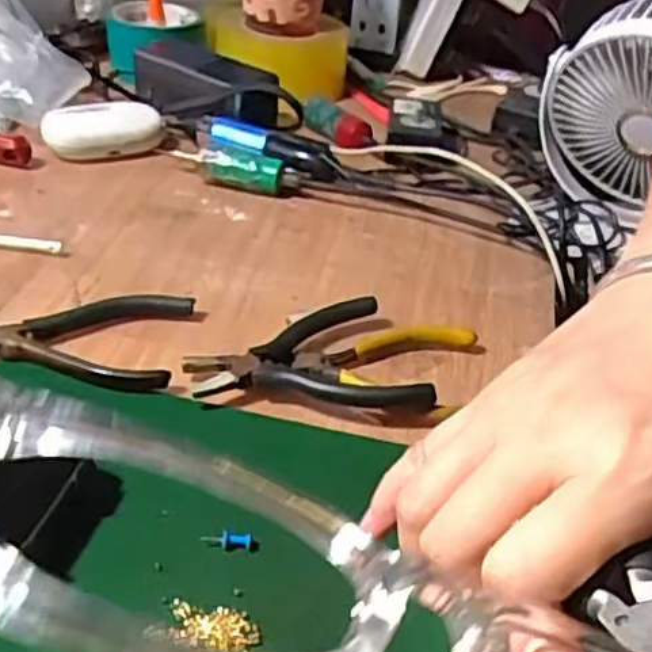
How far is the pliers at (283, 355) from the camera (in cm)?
44.4
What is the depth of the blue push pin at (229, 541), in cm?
35.2
